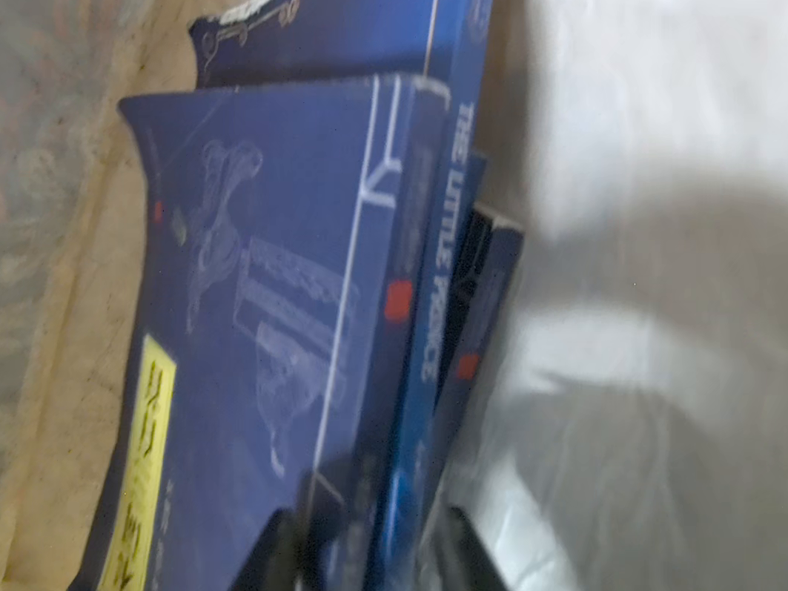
Which horizontal direction in the frame should the gripper slide to get away from the yellow label?
[A] right [B] left
[A]
in the photo, which way should the gripper shift sideways to get in line with the navy book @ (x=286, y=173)?
[A] right [B] left
[B]
Is the yellow label supposed to come closer to the camera or go farther from the camera to get to the navy book?
[A] closer [B] farther
[A]
Starting at the navy book in the picture, would you move down or up to reach the yellow label?
[A] down [B] up
[A]
